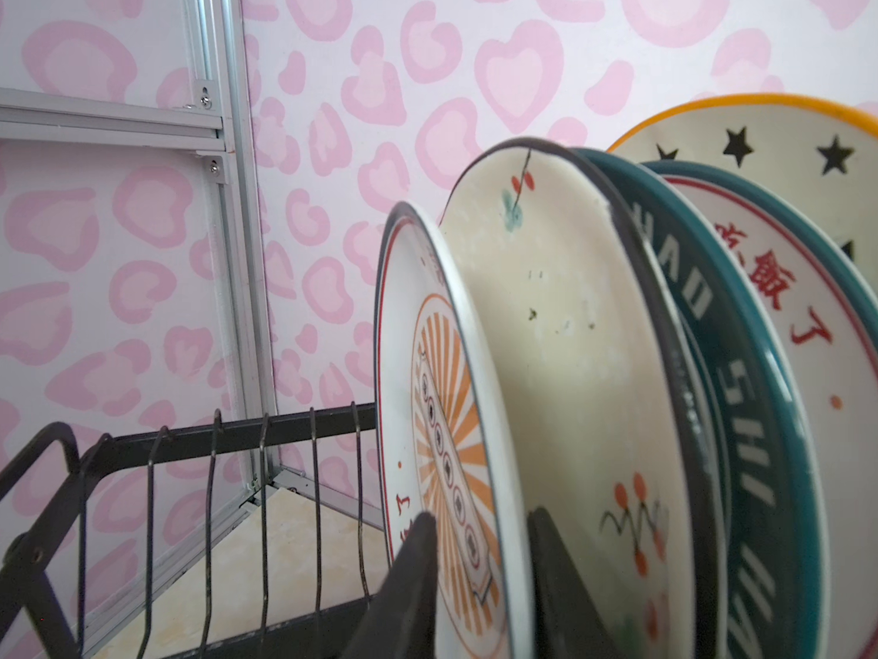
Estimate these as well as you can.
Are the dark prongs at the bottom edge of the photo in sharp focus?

No, the dark prongs at the bottom edge look blurry.

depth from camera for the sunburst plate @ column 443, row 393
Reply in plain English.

6in or so.

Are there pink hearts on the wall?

Yes, the wall has a pattern that includes pink hearts.

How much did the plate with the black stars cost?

I can't tell from the photo what that plate cost.

